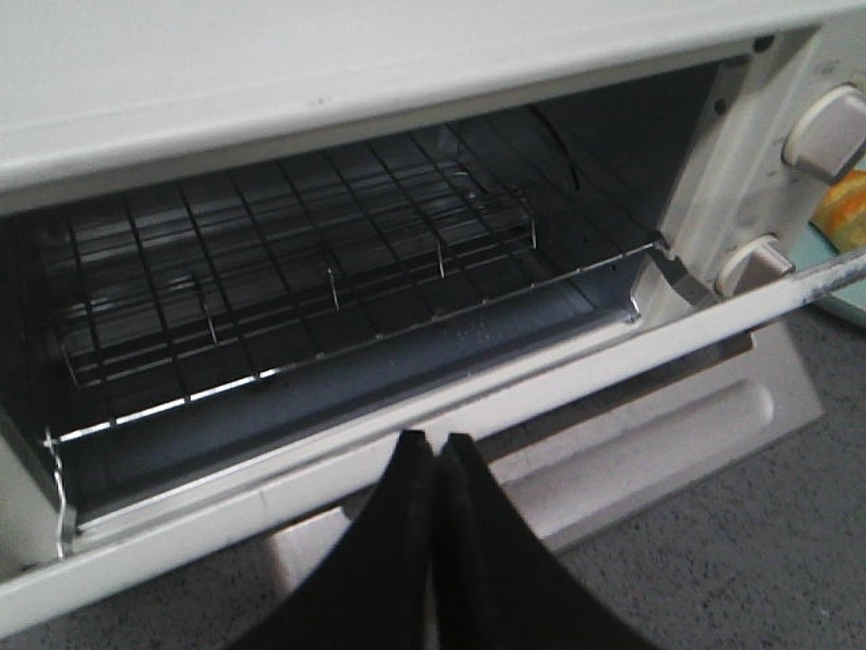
How close are the fingertips to the bread @ [840, 215], distance-wise, in centimetres?
about 37.2cm

